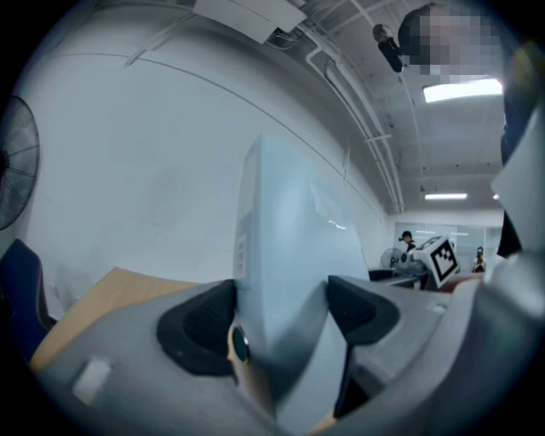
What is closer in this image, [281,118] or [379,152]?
[281,118]

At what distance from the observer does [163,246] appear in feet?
1.88

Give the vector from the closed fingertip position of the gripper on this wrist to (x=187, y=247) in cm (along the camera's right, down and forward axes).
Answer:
(-53.2, 12.9, 54.4)

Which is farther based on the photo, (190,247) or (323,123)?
(323,123)

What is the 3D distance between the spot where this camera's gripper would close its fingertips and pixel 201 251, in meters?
0.77

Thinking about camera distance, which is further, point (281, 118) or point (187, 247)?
point (281, 118)

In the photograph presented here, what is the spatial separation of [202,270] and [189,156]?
0.70m

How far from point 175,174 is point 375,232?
3423mm

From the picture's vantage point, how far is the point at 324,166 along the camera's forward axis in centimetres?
140.0

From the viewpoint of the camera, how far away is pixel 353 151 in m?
1.92

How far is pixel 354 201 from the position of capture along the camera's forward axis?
1.82m

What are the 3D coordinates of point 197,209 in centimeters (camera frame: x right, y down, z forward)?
(-47.0, -4.4, 69.2)

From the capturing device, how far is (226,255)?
79.3 cm

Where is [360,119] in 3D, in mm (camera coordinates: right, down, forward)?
(1028, -1195, 1192)

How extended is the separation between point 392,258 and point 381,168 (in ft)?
8.95

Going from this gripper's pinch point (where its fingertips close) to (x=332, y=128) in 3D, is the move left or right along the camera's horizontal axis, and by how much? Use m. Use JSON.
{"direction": "right", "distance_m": 0.799}

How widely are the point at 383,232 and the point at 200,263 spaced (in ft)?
13.71

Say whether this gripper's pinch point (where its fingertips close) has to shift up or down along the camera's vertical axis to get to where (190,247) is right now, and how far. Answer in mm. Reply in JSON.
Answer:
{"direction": "down", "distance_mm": 130}

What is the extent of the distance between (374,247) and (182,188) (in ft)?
11.25

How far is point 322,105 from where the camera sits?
4.826 ft

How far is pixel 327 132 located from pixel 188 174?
170.9 cm

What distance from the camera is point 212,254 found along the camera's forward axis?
74.0cm

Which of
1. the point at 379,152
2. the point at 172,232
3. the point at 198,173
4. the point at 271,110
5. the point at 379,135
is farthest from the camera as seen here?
the point at 379,152

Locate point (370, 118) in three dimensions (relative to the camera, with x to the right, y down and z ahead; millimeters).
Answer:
(1194, -1260, 1195)

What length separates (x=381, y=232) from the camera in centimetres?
281.9

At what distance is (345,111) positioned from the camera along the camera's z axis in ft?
5.97

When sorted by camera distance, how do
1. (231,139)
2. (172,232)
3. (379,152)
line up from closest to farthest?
(172,232) < (231,139) < (379,152)
